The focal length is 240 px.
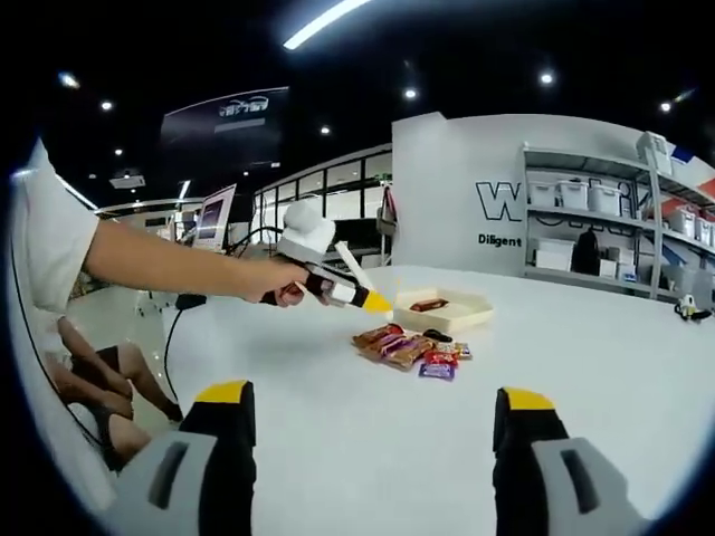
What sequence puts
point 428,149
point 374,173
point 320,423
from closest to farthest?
1. point 320,423
2. point 428,149
3. point 374,173

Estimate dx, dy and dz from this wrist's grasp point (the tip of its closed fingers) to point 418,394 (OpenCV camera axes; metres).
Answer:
(0.040, 0.065, 0.101)

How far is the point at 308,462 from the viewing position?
0.451 ft

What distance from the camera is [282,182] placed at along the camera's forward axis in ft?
15.69

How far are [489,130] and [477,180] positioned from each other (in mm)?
689

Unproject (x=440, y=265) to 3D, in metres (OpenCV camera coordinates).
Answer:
(0.844, -0.211, 2.752)

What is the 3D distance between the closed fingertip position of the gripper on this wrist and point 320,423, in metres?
0.11

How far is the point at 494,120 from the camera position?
2010 mm

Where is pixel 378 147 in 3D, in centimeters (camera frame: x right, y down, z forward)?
(12.4, -224.1, 345.7)

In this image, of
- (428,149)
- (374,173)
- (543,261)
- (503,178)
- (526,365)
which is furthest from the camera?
(374,173)

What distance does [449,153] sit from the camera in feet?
7.94

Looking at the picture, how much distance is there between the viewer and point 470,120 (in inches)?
85.52

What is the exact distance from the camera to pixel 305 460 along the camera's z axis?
0.456ft

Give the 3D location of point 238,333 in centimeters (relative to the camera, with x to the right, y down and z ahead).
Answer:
(-23.8, 9.1, 36.9)

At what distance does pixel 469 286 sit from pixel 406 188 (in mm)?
2377

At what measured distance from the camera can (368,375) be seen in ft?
0.88

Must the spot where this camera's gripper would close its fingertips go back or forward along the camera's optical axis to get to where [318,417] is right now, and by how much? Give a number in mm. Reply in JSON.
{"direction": "forward", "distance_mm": 66}

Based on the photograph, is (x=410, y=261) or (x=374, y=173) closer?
(x=410, y=261)

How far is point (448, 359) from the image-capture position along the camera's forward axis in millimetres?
281

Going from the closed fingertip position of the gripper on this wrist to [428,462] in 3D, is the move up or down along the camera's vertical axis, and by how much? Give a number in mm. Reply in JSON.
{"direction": "down", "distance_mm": 84}

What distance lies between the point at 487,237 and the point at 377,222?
4.303 feet

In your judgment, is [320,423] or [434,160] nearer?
[320,423]

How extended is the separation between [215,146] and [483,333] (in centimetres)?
100.0

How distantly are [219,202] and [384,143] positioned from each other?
336.1 cm

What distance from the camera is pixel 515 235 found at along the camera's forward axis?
2205 millimetres

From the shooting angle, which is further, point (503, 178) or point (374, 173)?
point (374, 173)

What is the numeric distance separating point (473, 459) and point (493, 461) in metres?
0.02
